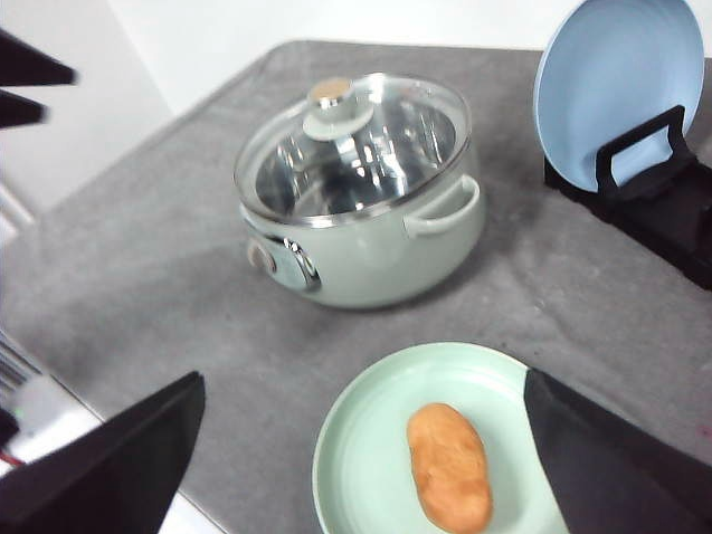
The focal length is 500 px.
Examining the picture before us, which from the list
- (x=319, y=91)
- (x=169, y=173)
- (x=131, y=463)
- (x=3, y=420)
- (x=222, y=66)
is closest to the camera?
(x=131, y=463)

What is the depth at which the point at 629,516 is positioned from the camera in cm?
8.4

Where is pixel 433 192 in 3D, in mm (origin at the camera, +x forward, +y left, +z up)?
(429, -66, 63)

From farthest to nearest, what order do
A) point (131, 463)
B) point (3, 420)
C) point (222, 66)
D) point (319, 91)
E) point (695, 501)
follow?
point (222, 66) > point (3, 420) > point (319, 91) > point (131, 463) > point (695, 501)

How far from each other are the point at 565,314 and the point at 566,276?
4.6cm

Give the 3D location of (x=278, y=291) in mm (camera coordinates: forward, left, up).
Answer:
(576, 88, -27)

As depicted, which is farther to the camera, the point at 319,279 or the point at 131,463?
the point at 319,279

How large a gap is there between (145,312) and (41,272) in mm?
232

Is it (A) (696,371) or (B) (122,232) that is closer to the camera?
(A) (696,371)

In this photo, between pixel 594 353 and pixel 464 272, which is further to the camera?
pixel 464 272

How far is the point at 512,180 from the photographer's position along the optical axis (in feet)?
1.974

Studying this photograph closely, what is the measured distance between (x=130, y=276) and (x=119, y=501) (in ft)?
2.072

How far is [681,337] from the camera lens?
41.5 centimetres

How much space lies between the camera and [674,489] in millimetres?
74

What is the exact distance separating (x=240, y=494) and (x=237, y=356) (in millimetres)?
143

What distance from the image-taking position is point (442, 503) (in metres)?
0.329

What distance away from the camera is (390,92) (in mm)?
537

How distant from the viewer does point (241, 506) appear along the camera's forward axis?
0.417m

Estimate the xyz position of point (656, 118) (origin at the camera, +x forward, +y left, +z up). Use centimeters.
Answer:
(49.3, -29.5, 14.5)

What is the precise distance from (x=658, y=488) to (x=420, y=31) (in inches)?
37.60

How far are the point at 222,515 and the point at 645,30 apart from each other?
590mm

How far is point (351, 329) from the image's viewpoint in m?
0.512

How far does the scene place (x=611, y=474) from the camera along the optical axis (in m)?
0.088
